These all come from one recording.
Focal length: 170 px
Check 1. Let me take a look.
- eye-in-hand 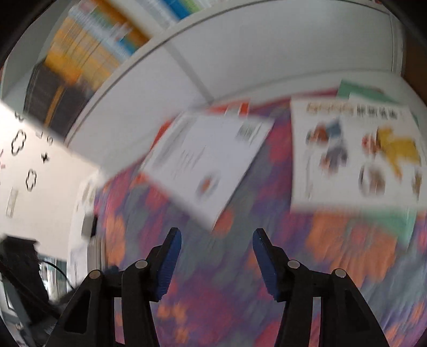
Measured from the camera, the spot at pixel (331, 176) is 15.4cm away.
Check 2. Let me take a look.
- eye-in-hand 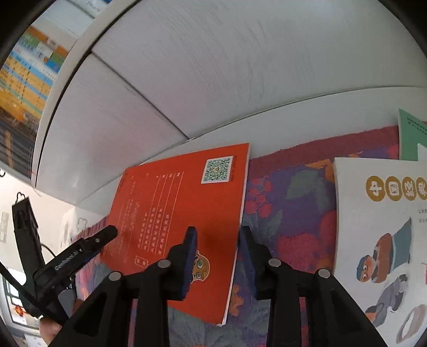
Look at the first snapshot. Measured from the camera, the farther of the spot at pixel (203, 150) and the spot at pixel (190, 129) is the spot at pixel (190, 129).
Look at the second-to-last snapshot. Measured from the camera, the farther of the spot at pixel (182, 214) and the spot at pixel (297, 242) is the spot at pixel (182, 214).
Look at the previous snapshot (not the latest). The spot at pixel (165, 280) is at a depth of 7.2cm.
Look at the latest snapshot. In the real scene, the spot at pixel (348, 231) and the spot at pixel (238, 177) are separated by 10.7cm, point to point.
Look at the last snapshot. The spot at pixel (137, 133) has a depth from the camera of 18.3cm.
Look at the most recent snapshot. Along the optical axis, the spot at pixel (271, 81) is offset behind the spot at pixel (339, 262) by 5.6cm.
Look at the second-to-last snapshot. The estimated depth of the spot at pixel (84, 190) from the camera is 55.6cm.
